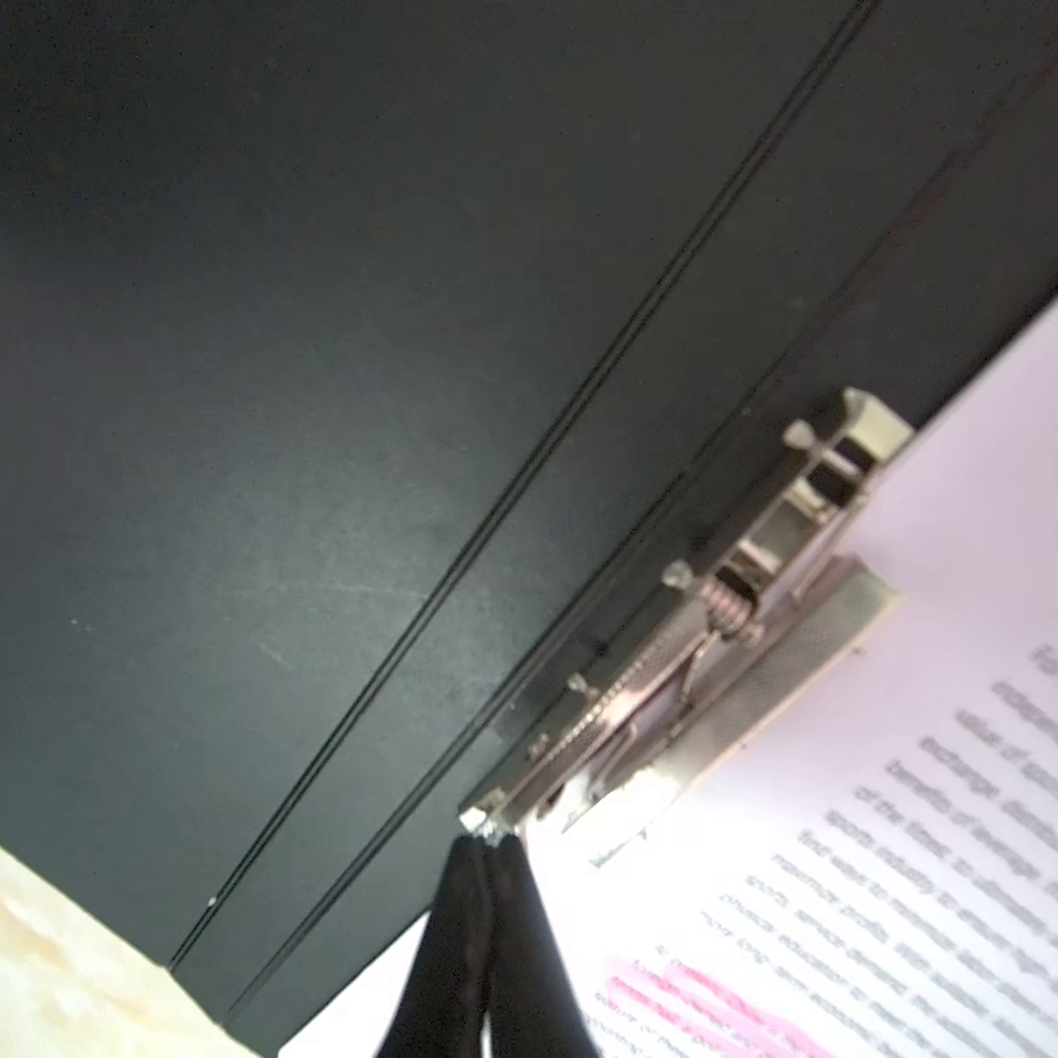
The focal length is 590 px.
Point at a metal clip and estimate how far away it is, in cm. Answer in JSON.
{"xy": [785, 604], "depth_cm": 8.8}
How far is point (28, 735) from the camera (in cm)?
14.2
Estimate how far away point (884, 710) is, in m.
0.094
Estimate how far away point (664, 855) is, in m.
0.111
